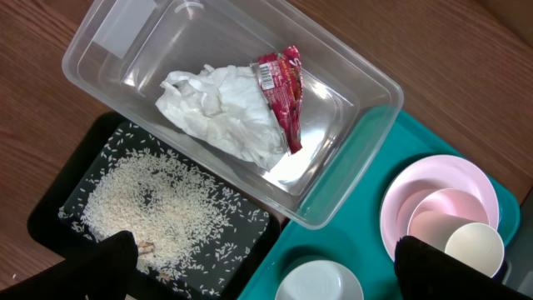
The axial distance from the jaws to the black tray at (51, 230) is 20.2 cm.
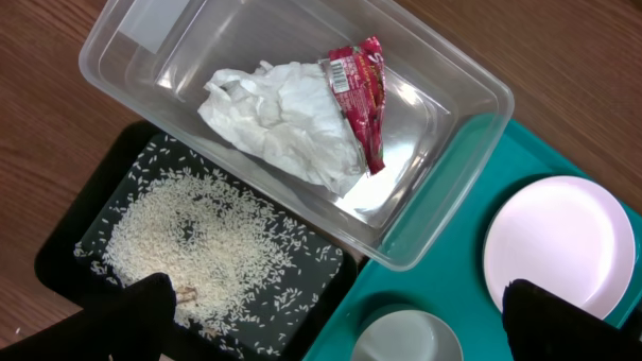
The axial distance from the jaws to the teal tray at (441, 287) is 23.1 cm.
